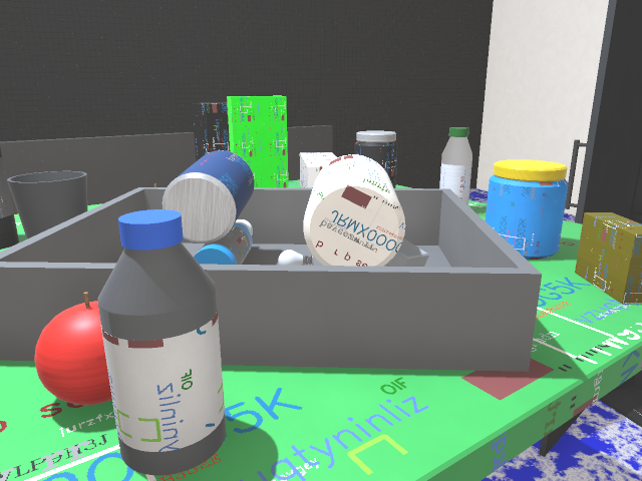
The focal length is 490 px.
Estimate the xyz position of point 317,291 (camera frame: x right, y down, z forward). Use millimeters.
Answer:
(-2, 35, 338)

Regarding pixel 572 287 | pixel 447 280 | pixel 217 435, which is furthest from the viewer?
pixel 572 287

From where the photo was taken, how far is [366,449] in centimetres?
27.3

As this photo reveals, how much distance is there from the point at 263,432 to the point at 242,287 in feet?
0.324

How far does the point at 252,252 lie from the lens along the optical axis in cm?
60.2

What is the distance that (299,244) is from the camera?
0.632 m

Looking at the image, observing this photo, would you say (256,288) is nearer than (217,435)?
No

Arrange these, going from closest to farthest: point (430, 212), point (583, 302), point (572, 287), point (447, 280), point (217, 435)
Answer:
point (217, 435) < point (447, 280) < point (583, 302) < point (572, 287) < point (430, 212)

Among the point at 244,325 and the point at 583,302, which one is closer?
the point at 244,325

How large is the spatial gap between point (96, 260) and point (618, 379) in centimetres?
48.7

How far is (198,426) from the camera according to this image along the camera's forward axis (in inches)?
10.09

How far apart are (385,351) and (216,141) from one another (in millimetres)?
549

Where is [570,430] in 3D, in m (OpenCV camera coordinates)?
(0.688, 0.525, 1.340)

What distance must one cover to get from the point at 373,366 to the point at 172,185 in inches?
10.29

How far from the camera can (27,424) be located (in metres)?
0.295

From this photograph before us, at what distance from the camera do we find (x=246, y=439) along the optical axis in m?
0.282

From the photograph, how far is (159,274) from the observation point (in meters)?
0.235

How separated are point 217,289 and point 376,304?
0.112 m

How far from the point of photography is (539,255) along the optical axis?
572 mm

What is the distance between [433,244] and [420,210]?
4.8 centimetres

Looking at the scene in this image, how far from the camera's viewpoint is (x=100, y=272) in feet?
1.120

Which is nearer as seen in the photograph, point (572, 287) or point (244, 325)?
point (244, 325)

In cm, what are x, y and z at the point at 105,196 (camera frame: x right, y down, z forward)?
(-42.2, -8.6, 95.2)
